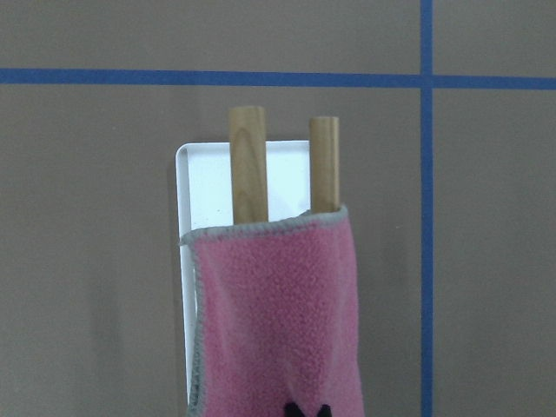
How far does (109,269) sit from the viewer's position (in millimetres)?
285

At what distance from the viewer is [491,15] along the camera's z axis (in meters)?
0.33

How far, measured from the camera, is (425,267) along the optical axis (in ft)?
1.08

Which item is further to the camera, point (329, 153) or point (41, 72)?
point (41, 72)

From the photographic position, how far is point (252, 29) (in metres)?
0.29

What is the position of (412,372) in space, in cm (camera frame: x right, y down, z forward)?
(11.0, 13.3, 33.2)

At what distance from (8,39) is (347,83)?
0.24 m

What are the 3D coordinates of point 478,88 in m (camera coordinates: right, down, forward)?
(0.162, -0.100, 0.328)

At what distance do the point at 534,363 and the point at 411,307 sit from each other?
132 millimetres

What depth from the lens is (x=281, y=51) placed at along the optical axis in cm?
29.8

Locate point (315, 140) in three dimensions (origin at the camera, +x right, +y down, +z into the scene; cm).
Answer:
(1.9, -3.6, 20.4)

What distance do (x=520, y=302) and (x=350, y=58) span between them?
251 millimetres

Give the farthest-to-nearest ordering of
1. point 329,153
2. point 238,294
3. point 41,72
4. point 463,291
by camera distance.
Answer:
point 463,291, point 41,72, point 329,153, point 238,294

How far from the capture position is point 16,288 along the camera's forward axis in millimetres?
275

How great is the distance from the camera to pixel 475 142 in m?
0.33

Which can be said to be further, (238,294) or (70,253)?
(70,253)

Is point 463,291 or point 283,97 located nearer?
point 283,97

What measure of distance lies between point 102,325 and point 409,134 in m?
0.27

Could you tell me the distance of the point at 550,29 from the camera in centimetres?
33.7

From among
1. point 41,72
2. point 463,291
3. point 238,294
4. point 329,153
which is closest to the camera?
point 238,294

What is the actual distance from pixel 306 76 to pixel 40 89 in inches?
7.26

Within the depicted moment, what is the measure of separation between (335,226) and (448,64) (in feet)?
0.74

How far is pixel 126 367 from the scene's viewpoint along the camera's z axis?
29.0 cm
